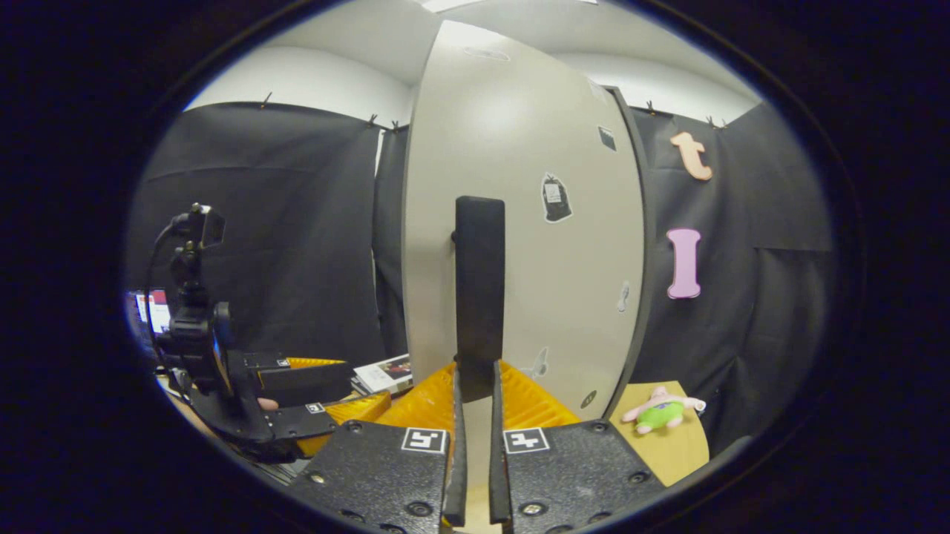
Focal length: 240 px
> How wide is the dark vertical handle at (479, 212) from the gripper's point of view? In cm, please. Reply in plain English.
2.4 cm or so.
